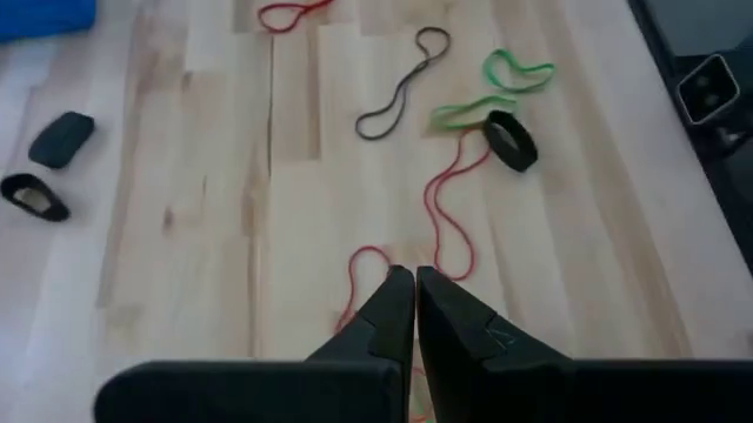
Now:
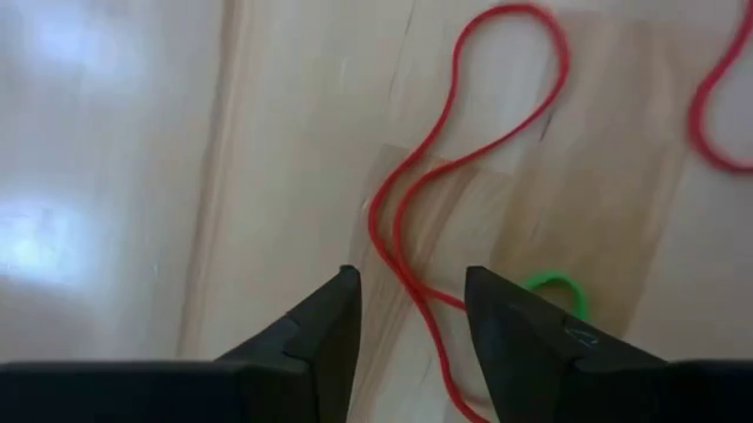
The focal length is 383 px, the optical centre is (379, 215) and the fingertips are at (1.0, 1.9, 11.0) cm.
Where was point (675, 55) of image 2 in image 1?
[423, 248]
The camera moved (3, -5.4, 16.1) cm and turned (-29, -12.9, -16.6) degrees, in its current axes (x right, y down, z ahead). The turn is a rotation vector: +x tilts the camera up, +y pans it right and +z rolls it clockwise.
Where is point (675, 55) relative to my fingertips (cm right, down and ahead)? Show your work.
In image 1: (423, 248)
Lens distortion: small
With the camera's turn undone = (423, 248) rotated by (29, 12.9, 16.6) degrees = (540, 70)
Shift in x = 540 − 675 = -135 px
Pixels from centre = 540 − 379 = 161 px
Depth = (focal length × move right − pixels from centre × move ahead) ÷ shift = (383 × 3 − 161 × 16.1) ÷ (-135) = (1149 − 2592.1) ÷ (-135) = -1443.1 ÷ (-135) = 10.7 cm
Right of the camera = (x − centre x) × depth ÷ focal length = (675 − 379) × 10.7 ÷ 383 = 8.3 cm
Down from the camera = (y − centre y) × depth ÷ focal length = (55 − 215) × 10.7 ÷ 383 = -4.5 cm
Offset = (right, down, depth) − fingertips = (8.3, -4.5, 10.7) − (1.0, 1.9, 11.0) = (7.3, -6.4, -0.3) cm
Between the fingers? no
